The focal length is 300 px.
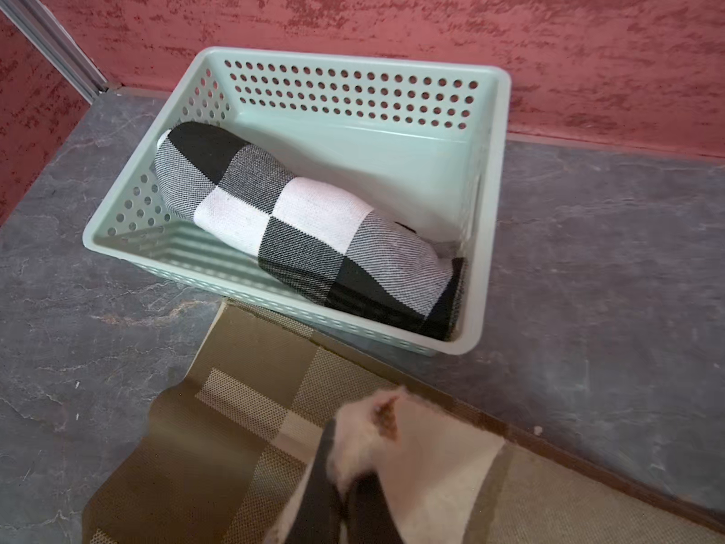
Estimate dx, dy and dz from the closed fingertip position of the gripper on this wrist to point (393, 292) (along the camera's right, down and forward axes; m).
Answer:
(0.030, -0.036, 0.138)

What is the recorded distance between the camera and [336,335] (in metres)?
0.296

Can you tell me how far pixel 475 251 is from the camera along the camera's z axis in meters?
0.230

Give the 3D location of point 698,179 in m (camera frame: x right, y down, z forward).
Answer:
(0.331, -0.085, 0.329)

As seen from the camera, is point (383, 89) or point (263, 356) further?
point (383, 89)

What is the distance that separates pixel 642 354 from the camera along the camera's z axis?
10.74 inches

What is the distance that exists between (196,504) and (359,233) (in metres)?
0.251

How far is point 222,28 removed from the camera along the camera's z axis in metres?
0.356

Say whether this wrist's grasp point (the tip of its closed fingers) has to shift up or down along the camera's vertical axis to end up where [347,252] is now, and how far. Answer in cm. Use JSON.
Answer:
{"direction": "up", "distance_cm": 6.4}

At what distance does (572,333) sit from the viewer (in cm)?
28.3

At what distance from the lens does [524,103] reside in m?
0.352

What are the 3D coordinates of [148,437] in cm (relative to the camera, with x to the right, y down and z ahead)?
(-19.5, 14.1, 26.4)

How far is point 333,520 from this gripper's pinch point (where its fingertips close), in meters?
0.035

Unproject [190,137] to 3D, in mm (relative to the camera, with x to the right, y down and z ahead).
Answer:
(-185, -134, 311)

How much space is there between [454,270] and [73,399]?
0.386m

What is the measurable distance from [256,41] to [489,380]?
0.431m

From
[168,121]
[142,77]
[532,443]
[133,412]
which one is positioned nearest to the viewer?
[532,443]

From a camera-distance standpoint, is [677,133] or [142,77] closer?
[677,133]

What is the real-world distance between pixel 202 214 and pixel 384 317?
201 mm

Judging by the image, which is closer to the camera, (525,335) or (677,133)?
(525,335)

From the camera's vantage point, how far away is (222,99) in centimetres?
36.8

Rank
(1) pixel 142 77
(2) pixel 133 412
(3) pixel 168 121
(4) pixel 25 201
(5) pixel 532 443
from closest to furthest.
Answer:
(5) pixel 532 443 → (2) pixel 133 412 → (3) pixel 168 121 → (4) pixel 25 201 → (1) pixel 142 77

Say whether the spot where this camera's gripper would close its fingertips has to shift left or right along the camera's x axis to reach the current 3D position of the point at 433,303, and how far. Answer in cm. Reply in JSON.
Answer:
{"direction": "right", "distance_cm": 5.8}

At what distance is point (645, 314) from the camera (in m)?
0.285

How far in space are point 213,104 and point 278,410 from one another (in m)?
0.336

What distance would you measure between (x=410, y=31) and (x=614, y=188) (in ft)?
0.841

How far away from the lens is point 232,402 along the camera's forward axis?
0.909ft
